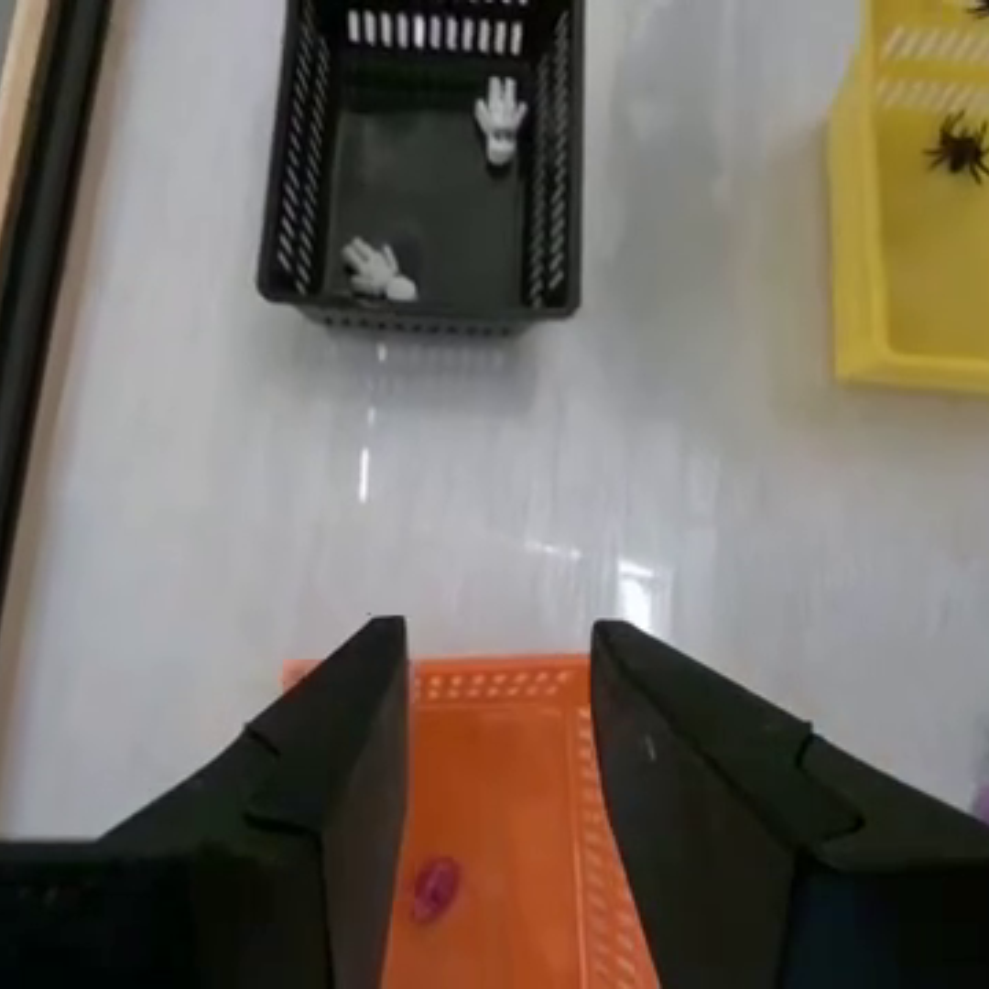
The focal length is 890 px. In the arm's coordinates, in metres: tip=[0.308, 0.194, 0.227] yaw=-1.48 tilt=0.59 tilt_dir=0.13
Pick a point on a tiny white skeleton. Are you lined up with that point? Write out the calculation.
Tiny white skeleton: at (498, 111)
Spot straight below the gripper: (468, 701)
Error right in the picture ~ 0.016 m
Error up in the picture ~ 0.241 m
Picture right, in the arm's axes = (cos(yaw), sin(yaw)) = (cos(-1.48), sin(-1.48)) = (0.091, -0.996)
Picture up, in the arm's axes = (-sin(yaw), cos(yaw)) = (0.996, 0.091)
Move = error right * picture right + error up * picture up = 0.016 * (0.091, -0.996) + 0.241 * (0.996, 0.091) = (0.241, 0.006) m
Target = tip + move = (0.308, 0.194) + (0.241, 0.006) = (0.549, 0.200) m
Length of the move = sqrt(0.241**2 + 0.006**2) = 0.241 m
Lined up (within 0.02 m)? 0.241 >= 0.02, so no
